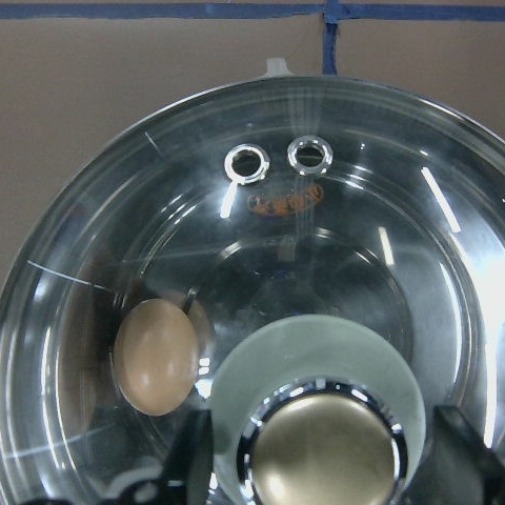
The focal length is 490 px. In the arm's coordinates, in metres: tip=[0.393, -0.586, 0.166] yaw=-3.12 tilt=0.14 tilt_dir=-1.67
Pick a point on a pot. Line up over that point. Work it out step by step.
Pot: pixel (367, 262)
Spot straight below the gripper: (321, 432)
Error right in the image ≈ 0.036 m
Error up in the image ≈ 0.057 m
Image right, in the arm's axes = (cos(yaw), sin(yaw)) = (cos(-3.12), sin(-3.12)) = (-1.000, -0.022)
Image up, in the arm's axes = (-sin(yaw), cos(yaw)) = (0.022, -1.000)
Move = error right × image right + error up × image up = 0.036 × (-1.000, -0.022) + 0.057 × (0.022, -1.000) = (-0.035, -0.058) m
Goal = tip + move = (0.393, -0.586) + (-0.035, -0.058) = (0.358, -0.644) m
Distance to move = √((-0.035)² + (-0.058)²) = 0.068 m
Lined up already (within 0.02 m)? 0.068 ≥ 0.02, so no
